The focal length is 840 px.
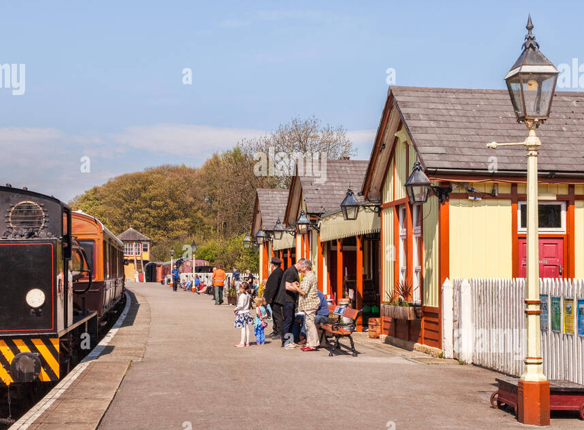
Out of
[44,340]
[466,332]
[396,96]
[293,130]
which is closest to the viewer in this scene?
[44,340]

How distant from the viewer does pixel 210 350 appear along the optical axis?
659 inches

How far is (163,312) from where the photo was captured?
100 ft

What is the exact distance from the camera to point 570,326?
10831mm

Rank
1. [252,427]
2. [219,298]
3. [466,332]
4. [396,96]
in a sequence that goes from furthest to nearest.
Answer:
1. [219,298]
2. [396,96]
3. [466,332]
4. [252,427]

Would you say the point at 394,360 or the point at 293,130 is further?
the point at 293,130

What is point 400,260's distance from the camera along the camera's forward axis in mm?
18375

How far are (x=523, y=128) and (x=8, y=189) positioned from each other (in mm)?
10493

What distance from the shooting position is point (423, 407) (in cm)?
996

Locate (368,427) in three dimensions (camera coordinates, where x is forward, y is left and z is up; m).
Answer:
(8.68, -0.79, -2.18)

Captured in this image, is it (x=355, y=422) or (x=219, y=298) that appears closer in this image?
(x=355, y=422)

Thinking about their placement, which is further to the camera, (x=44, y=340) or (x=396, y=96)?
(x=396, y=96)

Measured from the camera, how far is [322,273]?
27.8m

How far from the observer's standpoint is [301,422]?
8.92 meters

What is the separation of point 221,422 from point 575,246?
31.2ft

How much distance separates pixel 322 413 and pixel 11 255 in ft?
14.6

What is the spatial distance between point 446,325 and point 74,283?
6933 millimetres

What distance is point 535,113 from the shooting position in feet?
30.0

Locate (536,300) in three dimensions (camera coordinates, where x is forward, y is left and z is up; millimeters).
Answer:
(8879, -2584, -902)

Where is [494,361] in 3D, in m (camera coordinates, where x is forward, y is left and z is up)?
(13.46, -3.23, -2.33)

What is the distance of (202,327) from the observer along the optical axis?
23.6 metres

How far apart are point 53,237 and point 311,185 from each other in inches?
788

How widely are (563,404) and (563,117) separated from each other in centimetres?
966
